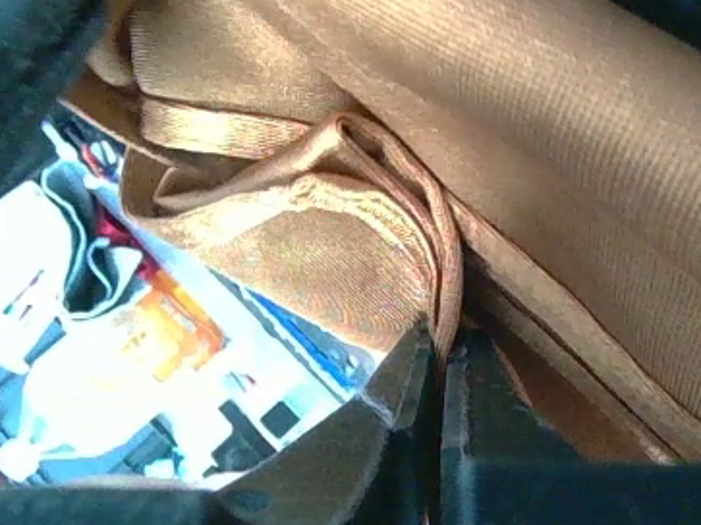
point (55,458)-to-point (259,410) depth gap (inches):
6.6
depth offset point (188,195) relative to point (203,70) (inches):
0.9
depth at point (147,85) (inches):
5.6
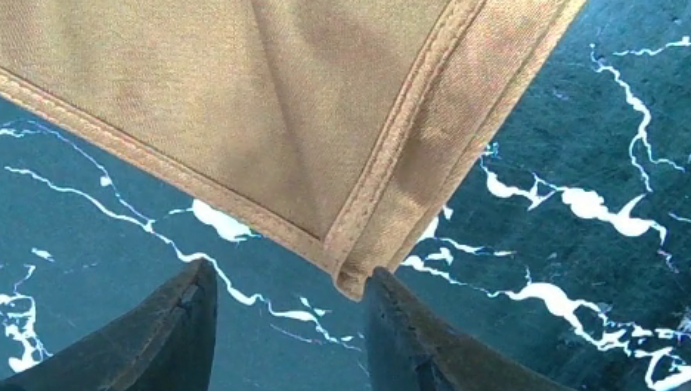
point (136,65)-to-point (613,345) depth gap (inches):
1.6
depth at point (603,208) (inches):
7.8
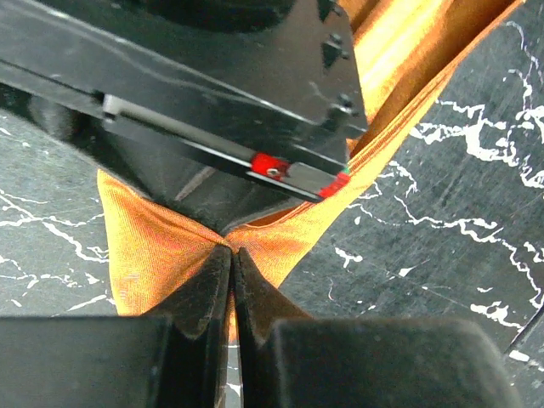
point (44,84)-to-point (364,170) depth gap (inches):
3.2
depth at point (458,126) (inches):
7.0
